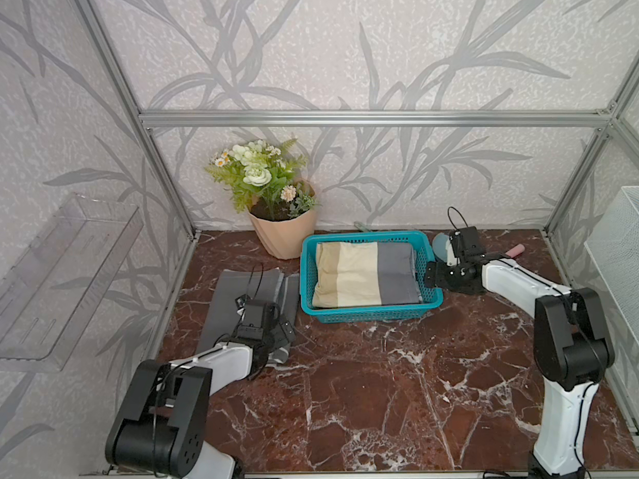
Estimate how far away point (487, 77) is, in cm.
91.3
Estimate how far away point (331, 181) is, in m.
1.143
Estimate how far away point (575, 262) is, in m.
1.159
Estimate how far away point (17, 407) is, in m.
0.648
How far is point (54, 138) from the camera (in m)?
0.723
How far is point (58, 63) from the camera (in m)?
0.731
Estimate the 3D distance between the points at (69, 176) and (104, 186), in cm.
10.7
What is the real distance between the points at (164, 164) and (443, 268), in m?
0.815
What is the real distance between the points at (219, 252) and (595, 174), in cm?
111.7
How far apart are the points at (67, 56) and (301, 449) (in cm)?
93.1
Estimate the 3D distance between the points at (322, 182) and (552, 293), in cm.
74.7
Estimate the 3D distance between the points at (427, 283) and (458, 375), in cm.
23.3
